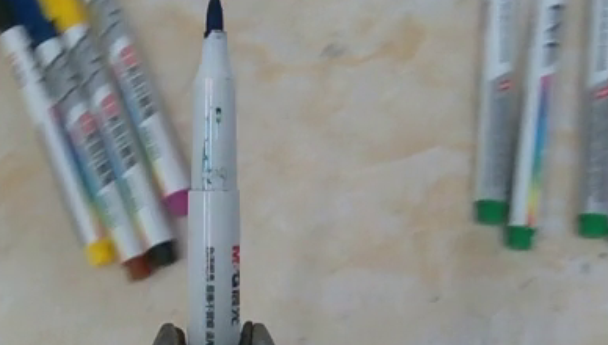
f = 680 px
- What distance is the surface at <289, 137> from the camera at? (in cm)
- The camera is 26.1 centimeters from the surface at <289, 137>.
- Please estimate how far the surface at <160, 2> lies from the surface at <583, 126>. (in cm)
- It comes to 16.7 centimeters.
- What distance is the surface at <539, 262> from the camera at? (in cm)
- It's about 25.0 centimeters away.
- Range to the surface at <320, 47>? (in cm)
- The camera is 26.9 centimeters from the surface at <320, 47>.
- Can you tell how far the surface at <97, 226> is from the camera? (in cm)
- Roughly 24.3 centimeters.
